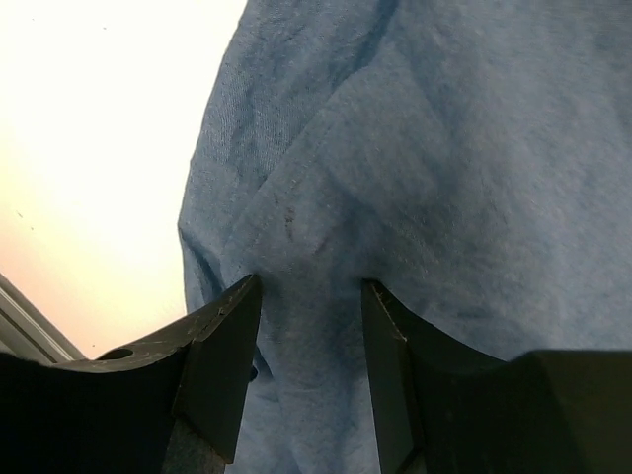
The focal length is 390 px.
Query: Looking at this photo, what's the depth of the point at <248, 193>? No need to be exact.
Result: 16 centimeters.
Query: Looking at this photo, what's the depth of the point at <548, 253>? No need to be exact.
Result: 16 centimeters.
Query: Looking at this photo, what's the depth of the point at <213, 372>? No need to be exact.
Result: 9 centimeters.
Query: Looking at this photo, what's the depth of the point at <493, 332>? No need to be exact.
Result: 17 centimeters.
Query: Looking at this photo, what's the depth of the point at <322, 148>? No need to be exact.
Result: 15 centimeters.
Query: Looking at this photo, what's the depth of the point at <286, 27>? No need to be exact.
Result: 13 centimeters.
